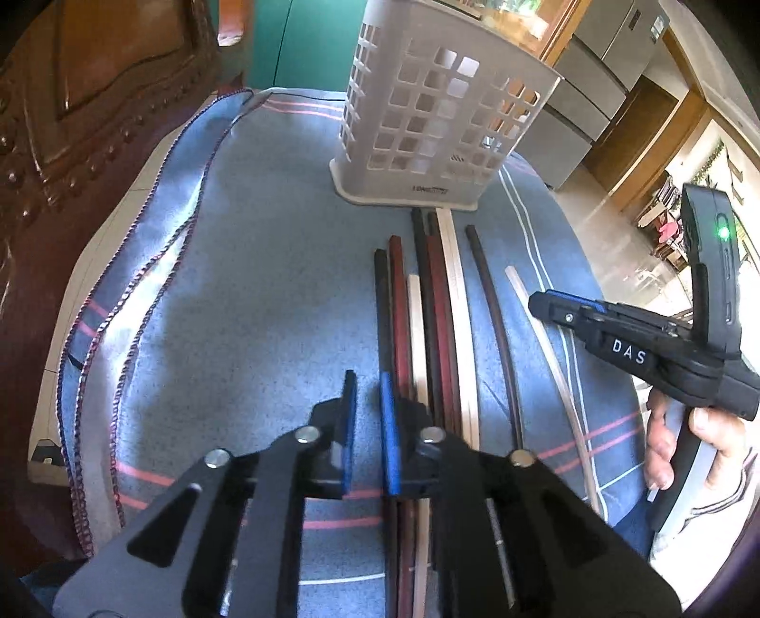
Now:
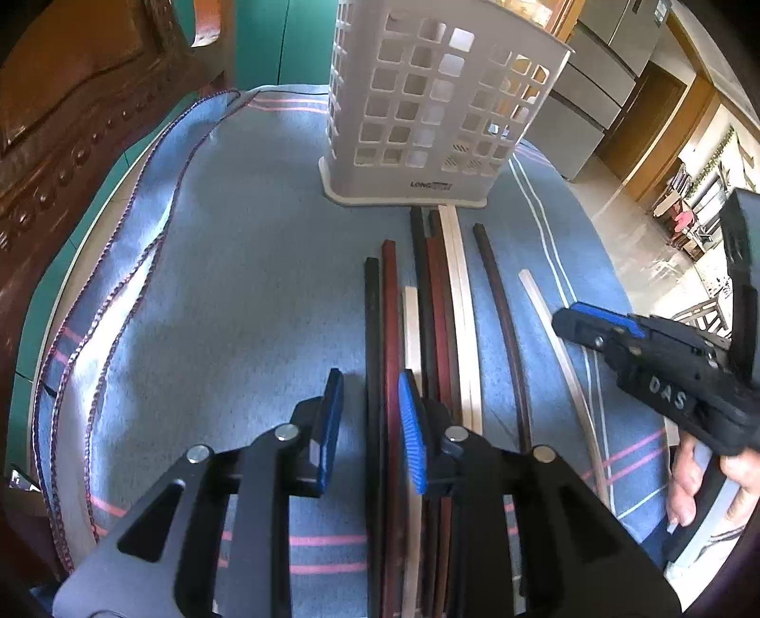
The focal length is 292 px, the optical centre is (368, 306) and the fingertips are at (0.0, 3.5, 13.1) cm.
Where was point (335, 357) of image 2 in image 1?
[352, 330]
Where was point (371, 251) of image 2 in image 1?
[380, 244]
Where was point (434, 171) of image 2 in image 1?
[434, 177]
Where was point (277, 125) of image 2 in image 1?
[290, 126]
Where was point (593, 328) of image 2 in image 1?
[564, 308]
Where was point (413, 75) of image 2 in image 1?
[425, 94]
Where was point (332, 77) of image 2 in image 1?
[350, 88]
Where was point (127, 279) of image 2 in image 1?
[158, 256]
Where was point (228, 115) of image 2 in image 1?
[246, 113]
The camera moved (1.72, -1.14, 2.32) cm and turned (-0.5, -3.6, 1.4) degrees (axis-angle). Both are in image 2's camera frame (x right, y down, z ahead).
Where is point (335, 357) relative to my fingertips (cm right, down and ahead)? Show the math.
Same point in image 1: (352, 330)
Lens distortion: small
With the camera's turn undone = (352, 330) rotated by (0.5, 3.6, -1.4) degrees = (371, 328)
Disparity in x = 371 − 335 = 36 px
Pixels from centre = 371 − 368 = 3 px
Depth = (focal length × move right − pixels from centre × move ahead) / disparity = (292 × 1.72 − 3 × 2.32) / 36 = (502.24 − 6.96) / 36 = 495.28 / 36 = 13.8 cm
Right of the camera = (x − centre x) × depth / focal length = (335 − 368) × 13.8 / 292 = -1.6 cm
Down from the camera = (y − centre y) × depth / focal length = (357 − 306) × 13.8 / 292 = 2.4 cm
From the fingertips = (right, down, depth) − fingertips = (-1.6, 2.4, 13.8) − (0.0, 3.5, 13.1) = (-1.6, -1.1, 0.7) cm
Is that point where the fingertips would close? maybe
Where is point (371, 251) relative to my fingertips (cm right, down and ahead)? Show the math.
Same point in image 1: (380, 244)
Lens distortion: small
With the camera's turn undone = (380, 244) rotated by (0.5, 3.6, -1.4) degrees = (397, 241)
Disparity in x = 397 − 371 = 26 px
Pixels from centre = 397 − 368 = 29 px
Depth = (focal length × move right − pixels from centre × move ahead) / disparity = (292 × 1.72 − 29 × 2.32) / 26 = (502.24 − 67.28) / 26 = 434.96 / 26 = 16.7 cm
Right of the camera = (x − centre x) × depth / focal length = (371 − 368) × 16.7 / 292 = 0.2 cm
Down from the camera = (y − centre y) × depth / focal length = (251 − 306) × 16.7 / 292 = -3.1 cm
From the fingertips = (right, down, depth) − fingertips = (0.2, -3.1, 16.7) − (0.0, 3.5, 13.1) = (0.2, -6.6, 3.6) cm
Is that point where the fingertips would close? no
